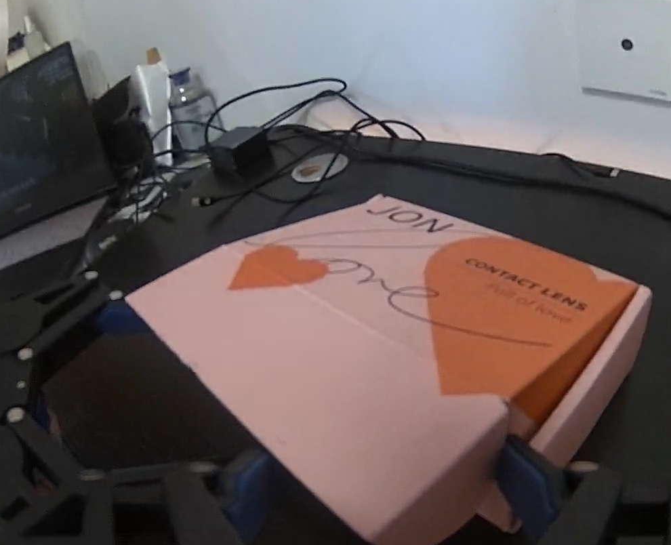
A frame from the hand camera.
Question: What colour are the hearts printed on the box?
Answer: The hearts are orange.

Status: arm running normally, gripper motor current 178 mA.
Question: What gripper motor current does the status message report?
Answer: The gripper motor current is 178 mA.

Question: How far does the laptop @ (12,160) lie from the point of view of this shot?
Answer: 0.662 m.

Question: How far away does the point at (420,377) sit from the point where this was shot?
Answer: 0.136 m.

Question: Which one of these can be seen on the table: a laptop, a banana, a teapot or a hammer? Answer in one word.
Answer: Laptop

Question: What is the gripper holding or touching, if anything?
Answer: A pink cardboard box

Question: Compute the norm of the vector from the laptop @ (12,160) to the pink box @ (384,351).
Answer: 0.767 m.

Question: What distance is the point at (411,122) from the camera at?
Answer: 0.540 m.

